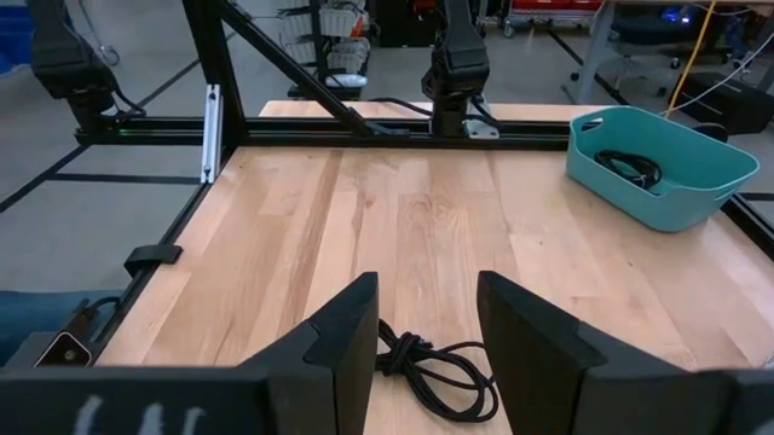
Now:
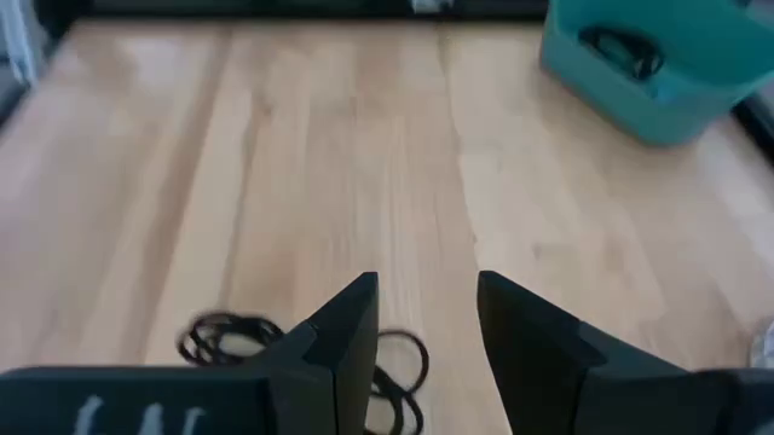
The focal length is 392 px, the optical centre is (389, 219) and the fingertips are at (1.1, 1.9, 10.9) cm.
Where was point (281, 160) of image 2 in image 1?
[380, 234]
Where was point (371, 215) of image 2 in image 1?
[448, 274]
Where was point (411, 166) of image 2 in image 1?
[475, 241]
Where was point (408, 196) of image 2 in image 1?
[474, 262]
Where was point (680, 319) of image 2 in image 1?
[695, 354]
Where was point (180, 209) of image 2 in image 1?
[312, 262]
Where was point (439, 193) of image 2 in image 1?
[497, 260]
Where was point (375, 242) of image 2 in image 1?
[452, 292]
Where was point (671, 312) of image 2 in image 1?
[688, 349]
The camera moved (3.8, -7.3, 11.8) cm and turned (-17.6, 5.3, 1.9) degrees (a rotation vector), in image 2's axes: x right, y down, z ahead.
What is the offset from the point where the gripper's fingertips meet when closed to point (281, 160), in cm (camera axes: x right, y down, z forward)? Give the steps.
Same point in image 1: (380, 234)
Lens distortion: small
Without the rotation = (380, 234) rotated by (17.6, -5.3, -1.9) degrees = (341, 112)
Disparity in x = 341 − 281 = 60 px
Pixels from centre = 341 − 389 = -48 px
Depth = (focal length × move right − pixels from centre × move ahead) / disparity = (392 × 3.8 − (-48) × 11.8) / 60 = (1489.6 − (-566.4)) / 60 = 2056 / 60 = 34.3 cm
Right of the camera = (x − centre x) × depth / focal length = (281 − 389) × 34.3 / 392 = -9.4 cm
Down from the camera = (y − centre y) × depth / focal length = (160 − 219) × 34.3 / 392 = -5.2 cm
From the fingertips = (right, down, depth) − fingertips = (-9.4, -5.2, 34.3) − (1.1, 1.9, 10.9) = (-10.5, -7.1, 23.4) cm
Between the fingers? no
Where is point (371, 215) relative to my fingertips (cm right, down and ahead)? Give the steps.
Same point in image 1: (448, 274)
Lens distortion: small
Without the rotation = (448, 274) rotated by (17.6, -5.3, -1.9) degrees = (411, 151)
Disparity in y = 151 − 215 = -64 px
Pixels from centre = 151 − 219 = -68 px
Depth = (focal length × move down − pixels from centre × move ahead) / disparity = (392 × (-7.3) − (-68) × 11.8) / (-64) = (-2861.6 − (-802.4)) / (-64) = -2059.2 / (-64) = 32.2 cm
Right of the camera = (x − centre x) × depth / focal length = (371 − 389) × 32.2 / 392 = -1.5 cm
Down from the camera = (y − centre y) × depth / focal length = (215 − 219) × 32.2 / 392 = -0.3 cm
From the fingertips = (right, down, depth) − fingertips = (-1.5, -0.3, 32.2) − (1.1, 1.9, 10.9) = (-2.6, -2.2, 21.3) cm
Between the fingers? no
